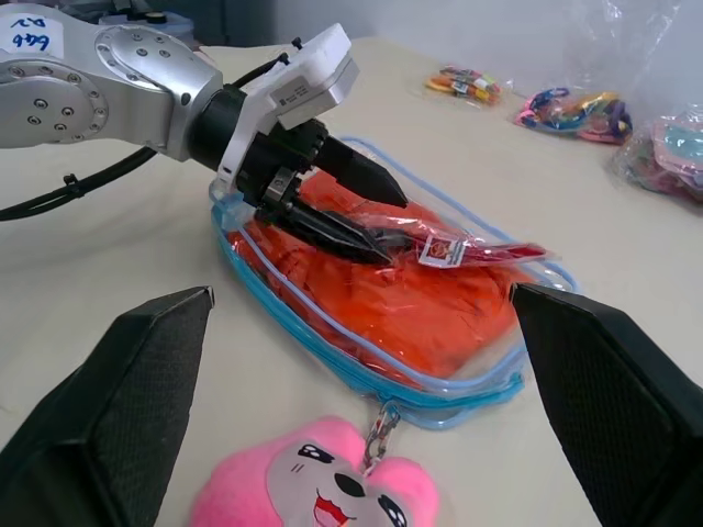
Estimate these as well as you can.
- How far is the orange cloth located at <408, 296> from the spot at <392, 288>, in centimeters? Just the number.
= 1.2
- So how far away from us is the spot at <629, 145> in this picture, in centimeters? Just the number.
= 56.3
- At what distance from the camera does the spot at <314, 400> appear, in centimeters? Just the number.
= 24.8
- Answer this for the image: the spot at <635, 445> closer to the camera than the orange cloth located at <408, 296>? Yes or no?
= Yes
